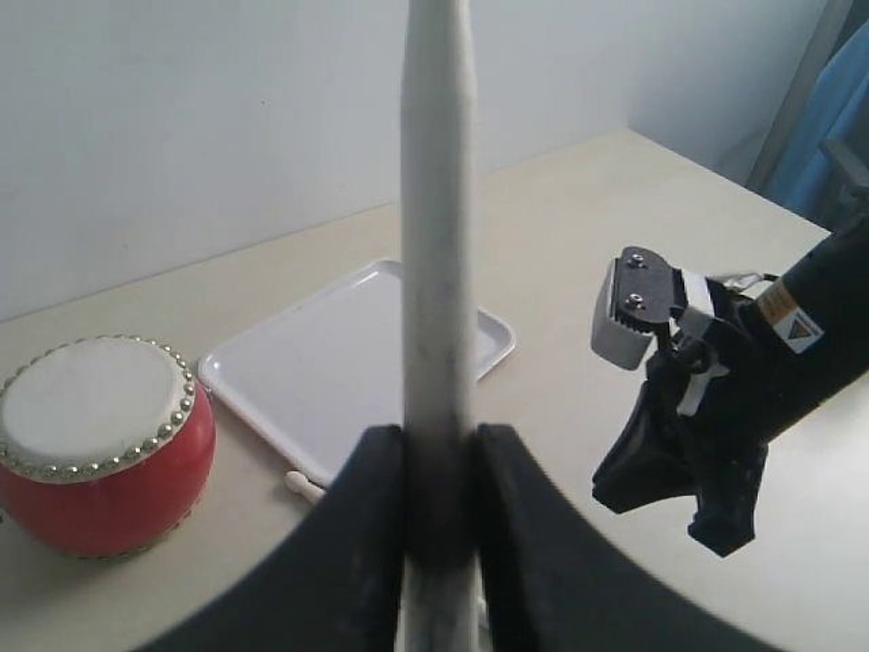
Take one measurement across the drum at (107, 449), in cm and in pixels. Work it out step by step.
Real size ≈ 14.4 cm
Endpoints: (107, 337), (107, 554)
Size in the image = 554 − 337 = 217 px
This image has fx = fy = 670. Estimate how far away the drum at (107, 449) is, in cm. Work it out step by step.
Distance = focal length × real size / size in the image = 670 × 14.4 / 217 = 44.5 cm
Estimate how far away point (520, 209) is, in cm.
87.0
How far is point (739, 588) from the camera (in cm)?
48.4
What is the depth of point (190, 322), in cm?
65.1
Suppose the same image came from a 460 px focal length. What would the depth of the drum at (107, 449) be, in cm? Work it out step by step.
Distance = focal length × real size / size in the image = 460 × 14.4 / 217 = 30.5 cm
